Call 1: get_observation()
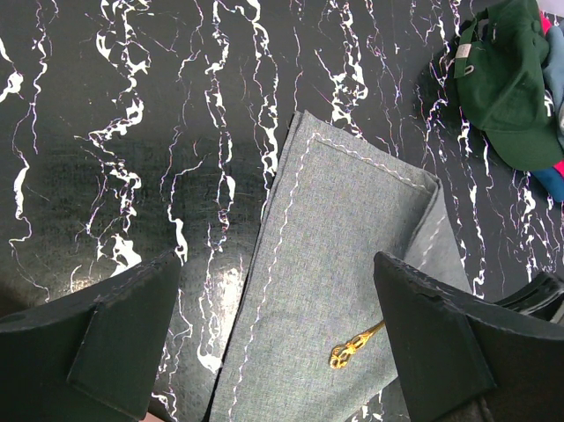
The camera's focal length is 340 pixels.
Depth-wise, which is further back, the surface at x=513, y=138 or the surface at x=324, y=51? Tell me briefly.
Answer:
Looks like the surface at x=513, y=138.
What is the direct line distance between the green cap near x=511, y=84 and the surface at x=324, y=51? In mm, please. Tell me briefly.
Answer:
Estimated: 254 mm.
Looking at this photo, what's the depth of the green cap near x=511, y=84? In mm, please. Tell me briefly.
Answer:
That's 455 mm.
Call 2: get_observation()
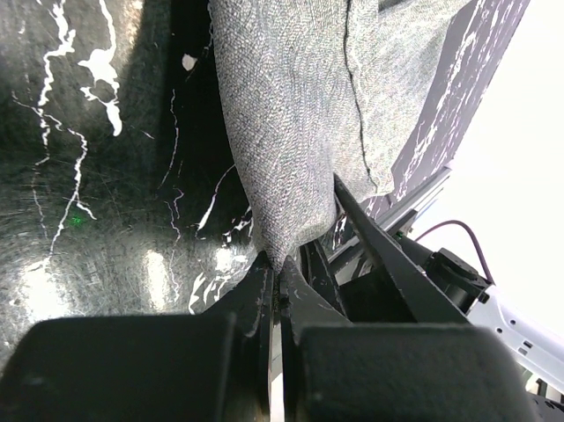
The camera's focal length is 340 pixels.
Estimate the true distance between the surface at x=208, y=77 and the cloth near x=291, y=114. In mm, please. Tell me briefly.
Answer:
It comes to 35 mm.
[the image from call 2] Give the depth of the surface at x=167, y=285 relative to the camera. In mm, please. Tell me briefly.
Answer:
It's roughly 172 mm from the lens.
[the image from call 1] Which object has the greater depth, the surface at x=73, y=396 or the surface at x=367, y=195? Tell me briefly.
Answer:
The surface at x=367, y=195 lies farther out.
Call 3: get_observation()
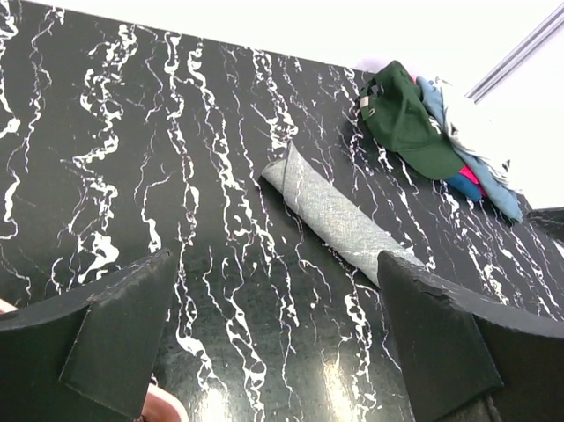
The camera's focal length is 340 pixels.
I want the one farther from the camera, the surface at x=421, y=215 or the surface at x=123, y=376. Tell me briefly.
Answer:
I'd go with the surface at x=421, y=215.
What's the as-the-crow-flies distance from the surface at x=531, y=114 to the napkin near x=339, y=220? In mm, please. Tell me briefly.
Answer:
About 656 mm apart.
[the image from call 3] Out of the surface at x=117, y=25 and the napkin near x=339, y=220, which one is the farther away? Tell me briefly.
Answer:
I think the surface at x=117, y=25.
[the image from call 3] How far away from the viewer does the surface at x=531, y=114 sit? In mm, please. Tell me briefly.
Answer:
About 806 mm.
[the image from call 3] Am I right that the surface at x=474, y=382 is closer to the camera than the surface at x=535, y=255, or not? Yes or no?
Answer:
yes
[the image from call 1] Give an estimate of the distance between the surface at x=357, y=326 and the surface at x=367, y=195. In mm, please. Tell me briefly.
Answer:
I get 166 mm.
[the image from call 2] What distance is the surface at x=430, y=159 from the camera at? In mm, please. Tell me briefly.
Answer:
Around 508 mm.
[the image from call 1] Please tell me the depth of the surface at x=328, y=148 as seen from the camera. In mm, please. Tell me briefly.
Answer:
It's 430 mm away.
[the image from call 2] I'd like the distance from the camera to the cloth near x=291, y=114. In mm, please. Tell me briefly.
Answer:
Close to 128 mm.
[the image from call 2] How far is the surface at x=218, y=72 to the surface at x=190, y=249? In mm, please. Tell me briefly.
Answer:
About 91 mm apart.
